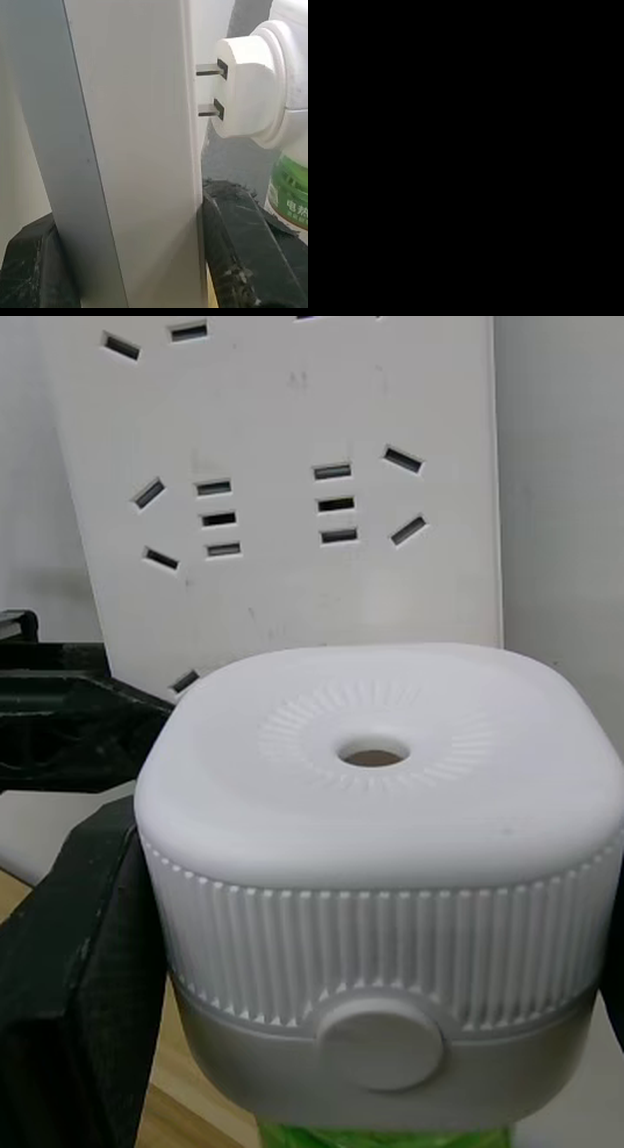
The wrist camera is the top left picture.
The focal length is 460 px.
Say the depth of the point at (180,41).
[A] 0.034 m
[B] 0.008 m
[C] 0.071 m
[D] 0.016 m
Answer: [C]
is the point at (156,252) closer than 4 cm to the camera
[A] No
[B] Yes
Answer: [A]
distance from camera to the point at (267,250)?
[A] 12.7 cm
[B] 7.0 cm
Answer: [B]
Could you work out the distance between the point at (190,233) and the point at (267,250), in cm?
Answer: 1.8 cm
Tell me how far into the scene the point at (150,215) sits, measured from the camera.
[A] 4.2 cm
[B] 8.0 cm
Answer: [B]
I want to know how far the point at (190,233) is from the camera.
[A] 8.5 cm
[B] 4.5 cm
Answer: [A]
